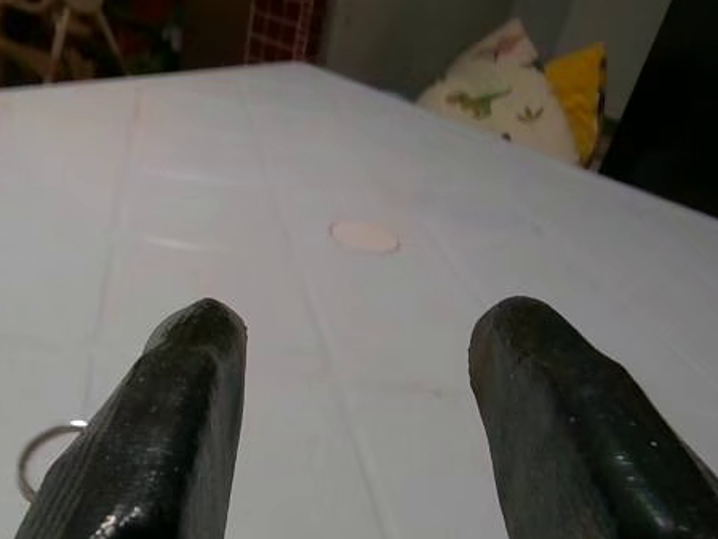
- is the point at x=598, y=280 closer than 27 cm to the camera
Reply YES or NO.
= NO.
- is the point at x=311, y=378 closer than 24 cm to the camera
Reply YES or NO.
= NO.
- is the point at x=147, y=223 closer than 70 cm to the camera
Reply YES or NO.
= YES.
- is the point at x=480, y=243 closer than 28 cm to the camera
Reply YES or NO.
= NO.
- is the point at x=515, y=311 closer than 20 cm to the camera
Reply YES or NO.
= YES.
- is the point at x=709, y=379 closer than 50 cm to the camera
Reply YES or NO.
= YES.
